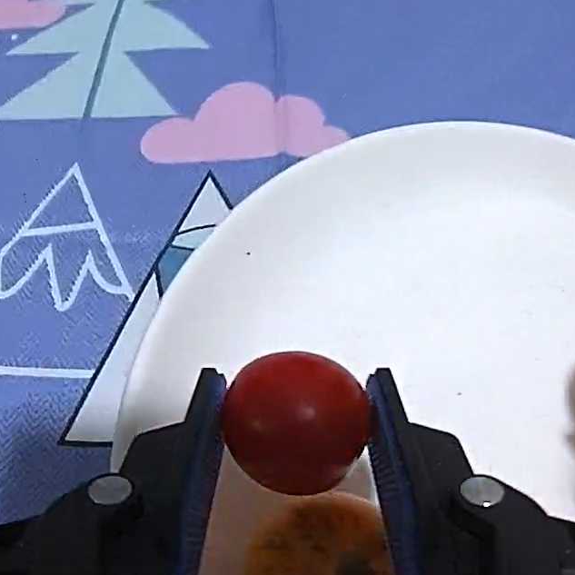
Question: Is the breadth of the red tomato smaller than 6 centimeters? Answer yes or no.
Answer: yes

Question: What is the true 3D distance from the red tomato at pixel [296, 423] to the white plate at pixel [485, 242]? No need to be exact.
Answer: 12 centimeters

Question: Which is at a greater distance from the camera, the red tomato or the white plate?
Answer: the white plate

